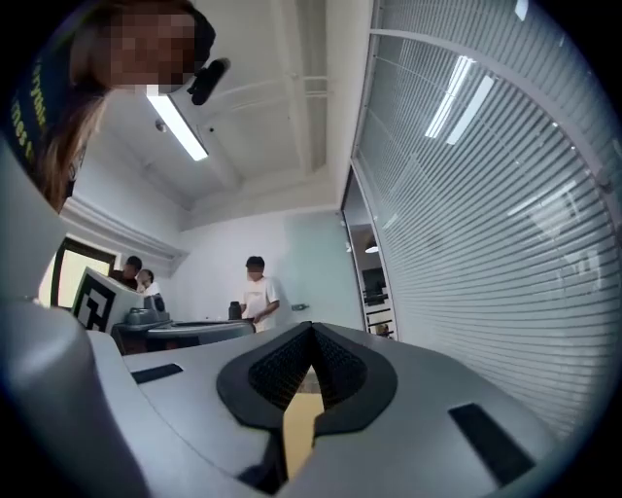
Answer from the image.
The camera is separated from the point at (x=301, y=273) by 194.2 centimeters.
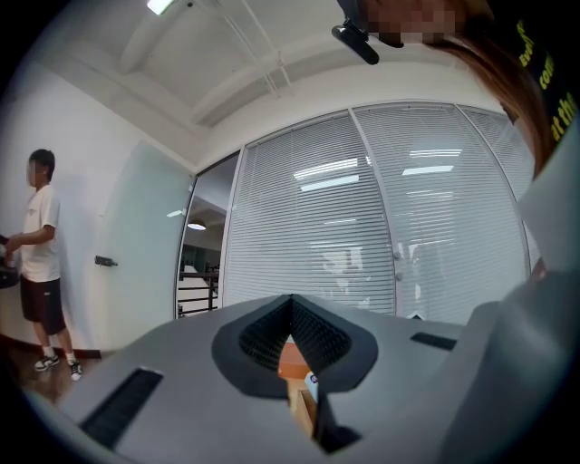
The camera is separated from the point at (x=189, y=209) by 157.6 centimeters.
